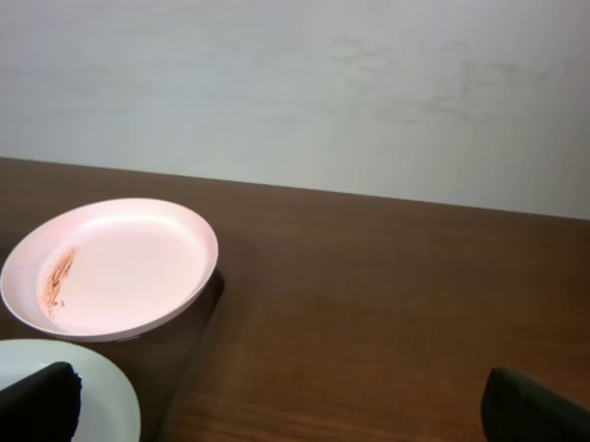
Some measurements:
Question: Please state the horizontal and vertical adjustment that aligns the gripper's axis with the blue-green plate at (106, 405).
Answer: Left: 0.112 metres, down: 0.143 metres

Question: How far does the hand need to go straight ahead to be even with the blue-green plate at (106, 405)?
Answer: 0.127 metres

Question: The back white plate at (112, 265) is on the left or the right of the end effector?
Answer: Left

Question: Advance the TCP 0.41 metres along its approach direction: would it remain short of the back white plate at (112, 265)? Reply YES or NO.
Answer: NO

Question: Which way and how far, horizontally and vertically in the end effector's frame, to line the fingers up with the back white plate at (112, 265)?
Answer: Left: 0.165 metres, down: 0.128 metres

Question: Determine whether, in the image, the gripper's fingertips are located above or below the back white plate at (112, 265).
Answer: Below

